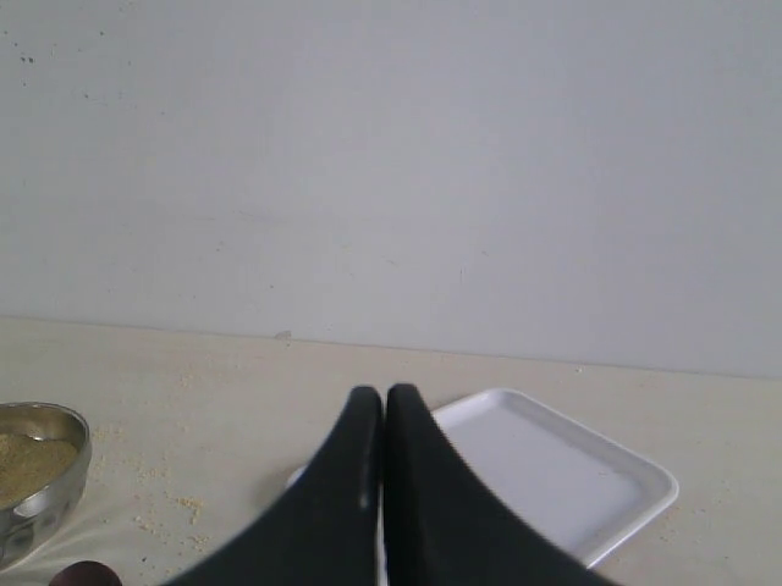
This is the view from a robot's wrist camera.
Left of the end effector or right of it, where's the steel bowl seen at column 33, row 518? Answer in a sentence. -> With respect to the fingers, the steel bowl is located on the left.
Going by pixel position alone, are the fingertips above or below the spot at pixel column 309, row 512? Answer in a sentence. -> The fingertips appear above the spot at pixel column 309, row 512 in the image.
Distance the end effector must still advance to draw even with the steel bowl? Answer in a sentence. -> Moving straight along its axis, the tool tip reaches the level of the steel bowl after 7.6 inches.
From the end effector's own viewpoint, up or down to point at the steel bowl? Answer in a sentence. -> In the camera picture, the vertical way to aim at the steel bowl is down.
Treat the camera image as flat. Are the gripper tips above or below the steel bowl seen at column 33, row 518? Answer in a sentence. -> In the camera image, the gripper tips are above the steel bowl seen at column 33, row 518.
